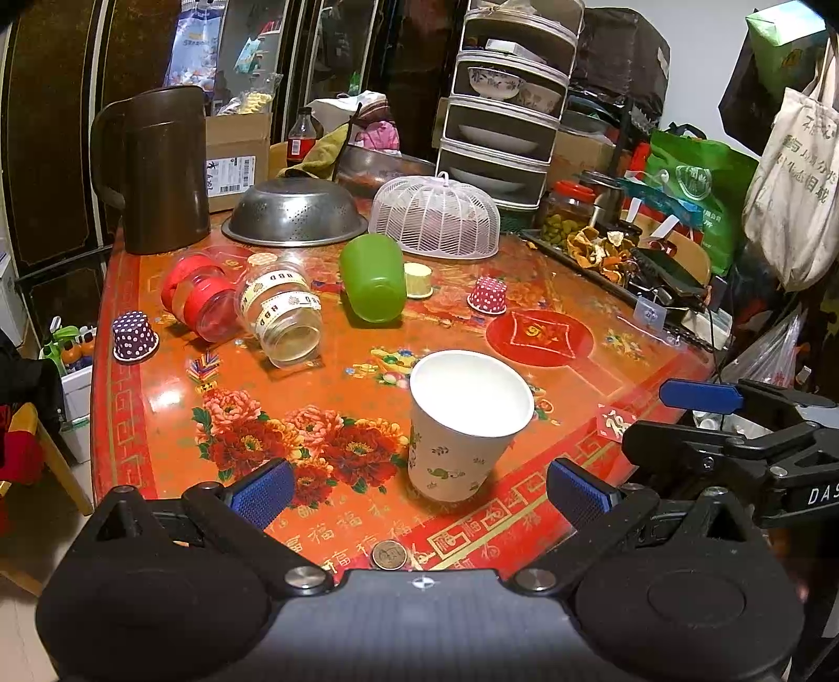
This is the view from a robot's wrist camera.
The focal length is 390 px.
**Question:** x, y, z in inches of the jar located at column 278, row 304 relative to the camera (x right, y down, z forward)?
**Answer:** (-4.5, -2.1, 11.7)

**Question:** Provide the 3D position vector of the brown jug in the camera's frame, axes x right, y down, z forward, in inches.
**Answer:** (-15.2, -10.1, 17.4)

